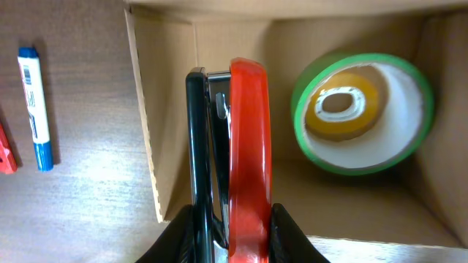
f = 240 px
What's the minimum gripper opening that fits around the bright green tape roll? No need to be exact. about 93 mm
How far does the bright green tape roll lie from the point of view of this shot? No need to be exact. about 161 mm
